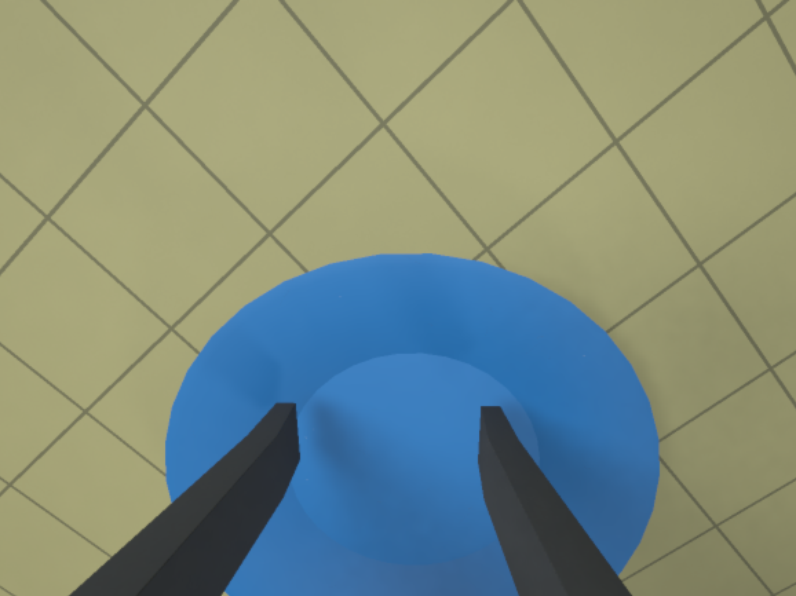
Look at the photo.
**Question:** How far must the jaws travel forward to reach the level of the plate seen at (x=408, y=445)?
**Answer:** It's 1.3 centimeters.

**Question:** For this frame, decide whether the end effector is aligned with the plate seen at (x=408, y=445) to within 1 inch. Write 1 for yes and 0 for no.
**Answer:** 1

